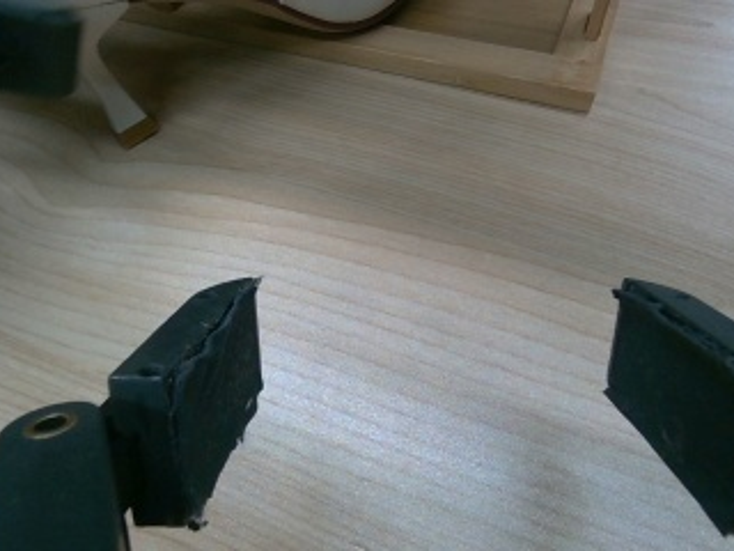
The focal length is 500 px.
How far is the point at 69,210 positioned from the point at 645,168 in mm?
207

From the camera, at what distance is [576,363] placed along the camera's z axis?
136mm

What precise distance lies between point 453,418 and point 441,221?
0.07 metres

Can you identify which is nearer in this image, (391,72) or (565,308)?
(565,308)

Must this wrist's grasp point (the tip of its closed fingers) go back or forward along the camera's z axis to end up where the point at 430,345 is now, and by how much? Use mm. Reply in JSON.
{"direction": "forward", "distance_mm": 31}

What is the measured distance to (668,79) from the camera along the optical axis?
7.70 inches

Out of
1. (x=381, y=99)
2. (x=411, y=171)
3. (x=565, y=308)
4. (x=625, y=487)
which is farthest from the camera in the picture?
(x=381, y=99)

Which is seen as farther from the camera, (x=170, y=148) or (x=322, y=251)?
(x=170, y=148)

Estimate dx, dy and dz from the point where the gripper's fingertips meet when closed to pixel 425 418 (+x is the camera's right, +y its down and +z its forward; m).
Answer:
(0.001, 0.032, 0.020)

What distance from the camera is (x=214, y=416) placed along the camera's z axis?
0.07 metres

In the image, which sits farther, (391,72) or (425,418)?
(391,72)

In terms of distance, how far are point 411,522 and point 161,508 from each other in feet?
0.23

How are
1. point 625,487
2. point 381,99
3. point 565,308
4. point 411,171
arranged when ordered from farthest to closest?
point 381,99
point 411,171
point 565,308
point 625,487

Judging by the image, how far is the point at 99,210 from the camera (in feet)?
0.60

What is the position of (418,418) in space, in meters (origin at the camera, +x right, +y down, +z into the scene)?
(0.014, 0.038, 0.132)

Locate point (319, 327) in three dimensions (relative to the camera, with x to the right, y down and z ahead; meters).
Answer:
(-0.014, 0.015, 0.150)

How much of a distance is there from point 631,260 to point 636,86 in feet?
0.29

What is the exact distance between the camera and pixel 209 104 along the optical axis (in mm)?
211

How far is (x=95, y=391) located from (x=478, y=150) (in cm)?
14.8

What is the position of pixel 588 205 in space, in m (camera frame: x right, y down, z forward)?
(0.075, -0.024, 0.165)

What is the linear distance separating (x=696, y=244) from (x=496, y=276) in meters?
0.07

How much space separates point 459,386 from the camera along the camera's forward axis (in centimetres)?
13.6

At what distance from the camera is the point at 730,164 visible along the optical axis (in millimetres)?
169

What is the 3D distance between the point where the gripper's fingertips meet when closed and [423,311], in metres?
0.04

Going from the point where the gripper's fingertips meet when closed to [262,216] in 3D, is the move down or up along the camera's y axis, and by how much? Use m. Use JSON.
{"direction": "up", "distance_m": 0.027}

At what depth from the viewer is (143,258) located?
0.17 metres

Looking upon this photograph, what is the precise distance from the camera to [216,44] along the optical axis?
0.772ft
